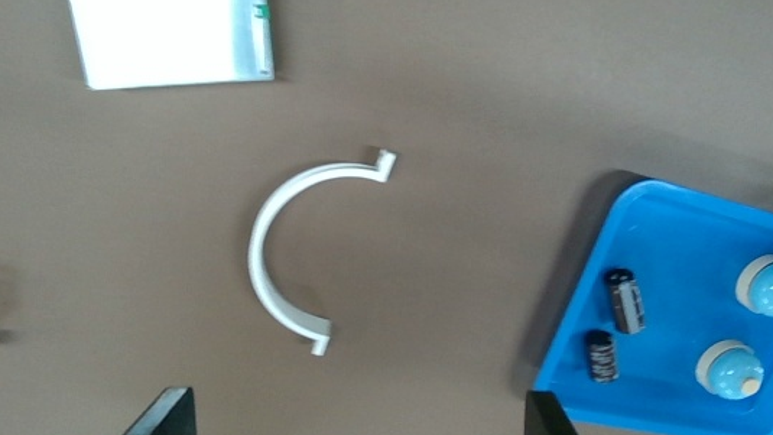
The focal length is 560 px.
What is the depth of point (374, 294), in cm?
53.1
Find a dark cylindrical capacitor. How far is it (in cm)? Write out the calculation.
Location: (623, 285)
Opposite edges: (619, 269), (633, 333)
Size in pixels = sqrt((633 - 619)^2 + (333 - 269)^2) = 66 px
Physical size: about 6.6 cm
Depth = focal length * physical size / size in pixels = 560 * 6.6 / 66 = 56.0 cm
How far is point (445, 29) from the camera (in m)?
0.462
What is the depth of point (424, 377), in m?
0.572
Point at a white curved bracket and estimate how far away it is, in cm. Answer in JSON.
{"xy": [305, 324], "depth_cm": 50.7}
